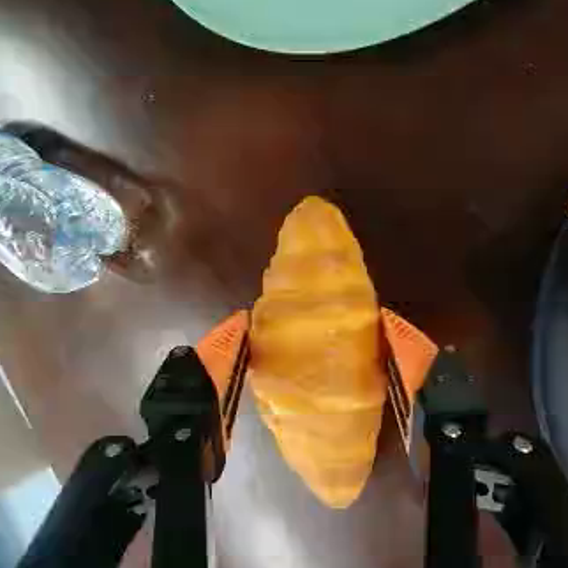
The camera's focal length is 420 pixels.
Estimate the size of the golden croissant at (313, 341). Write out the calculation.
True size ≈ 13.4 cm
Endpoints: (298, 204), (333, 507)
Size in the image = √((333 − 298)² + (507 − 204)²) = 305 px
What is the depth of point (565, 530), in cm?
9.7
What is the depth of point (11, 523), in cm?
158.5
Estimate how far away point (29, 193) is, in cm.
21.3
